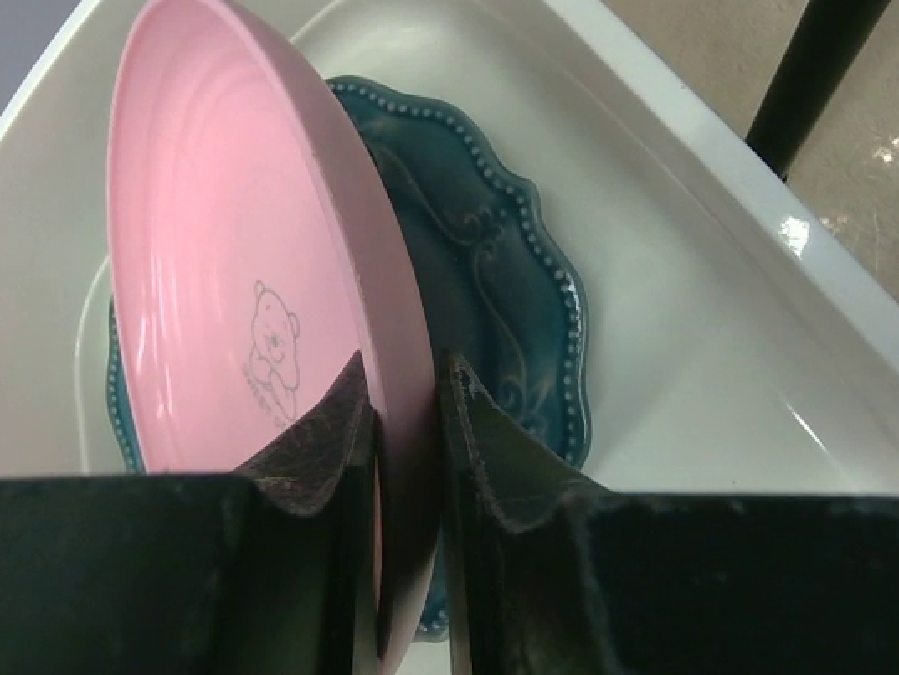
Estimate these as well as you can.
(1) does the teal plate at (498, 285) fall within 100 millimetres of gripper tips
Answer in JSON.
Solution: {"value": true}
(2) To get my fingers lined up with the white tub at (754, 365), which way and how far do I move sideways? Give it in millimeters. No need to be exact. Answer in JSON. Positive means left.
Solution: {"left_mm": -101}
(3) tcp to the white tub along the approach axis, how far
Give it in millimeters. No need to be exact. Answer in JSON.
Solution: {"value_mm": 26}
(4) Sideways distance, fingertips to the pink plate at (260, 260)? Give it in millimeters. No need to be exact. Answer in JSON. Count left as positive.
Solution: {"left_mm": 50}
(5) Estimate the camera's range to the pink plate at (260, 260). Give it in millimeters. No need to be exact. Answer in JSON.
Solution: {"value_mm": 212}
